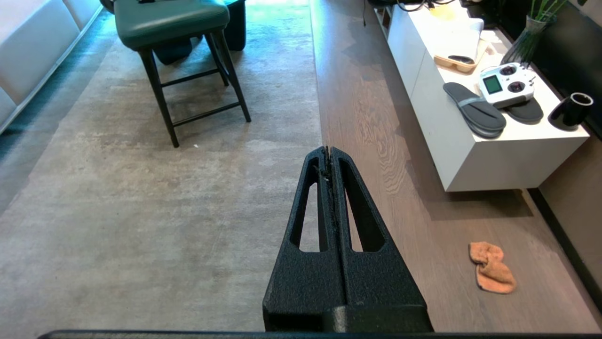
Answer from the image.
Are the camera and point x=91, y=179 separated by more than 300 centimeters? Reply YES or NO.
NO
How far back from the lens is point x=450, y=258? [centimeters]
117
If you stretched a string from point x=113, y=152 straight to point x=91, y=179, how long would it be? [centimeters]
18
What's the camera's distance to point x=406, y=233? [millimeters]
1244
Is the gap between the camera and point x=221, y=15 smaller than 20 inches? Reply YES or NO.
NO
